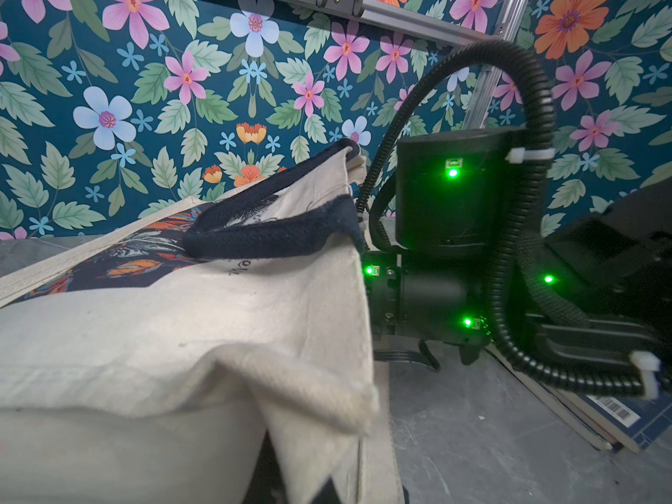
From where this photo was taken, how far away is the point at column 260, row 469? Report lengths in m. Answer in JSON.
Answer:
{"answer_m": 0.062}
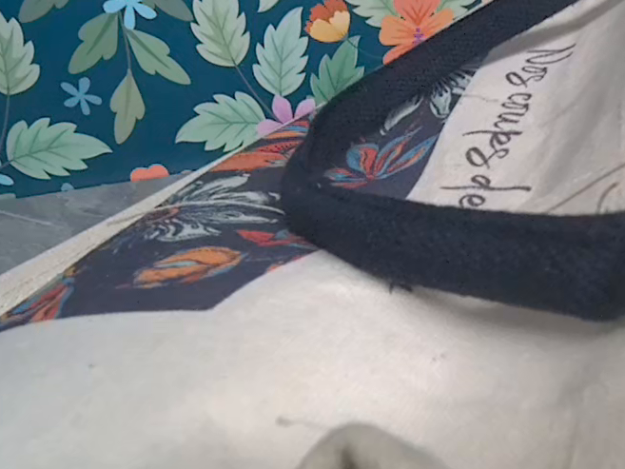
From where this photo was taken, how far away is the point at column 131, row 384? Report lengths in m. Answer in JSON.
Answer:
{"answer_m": 0.142}
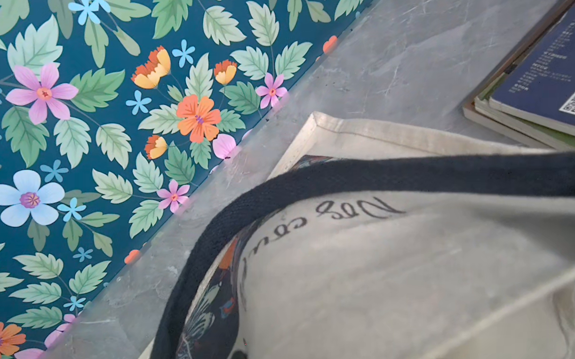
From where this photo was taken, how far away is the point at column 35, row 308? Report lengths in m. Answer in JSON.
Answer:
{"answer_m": 0.493}
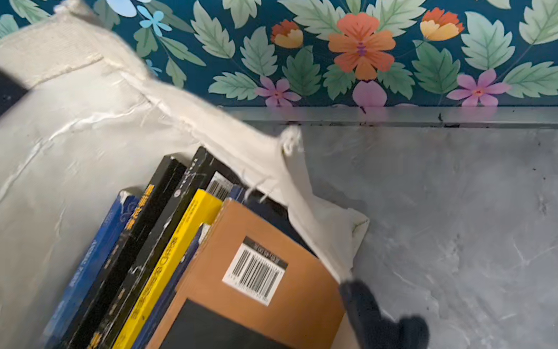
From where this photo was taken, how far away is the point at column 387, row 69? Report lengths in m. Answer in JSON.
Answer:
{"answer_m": 0.370}
